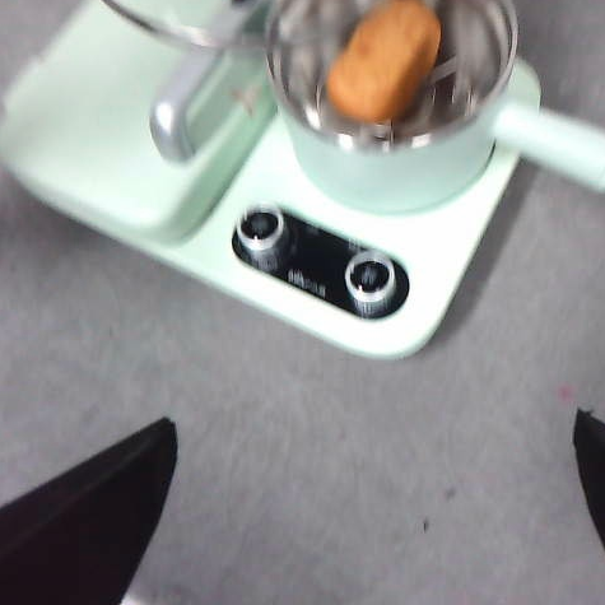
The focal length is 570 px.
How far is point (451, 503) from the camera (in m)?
0.391
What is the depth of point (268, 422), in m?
0.419
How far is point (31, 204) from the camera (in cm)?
49.7
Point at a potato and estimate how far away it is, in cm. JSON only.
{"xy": [384, 59], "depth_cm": 35.2}
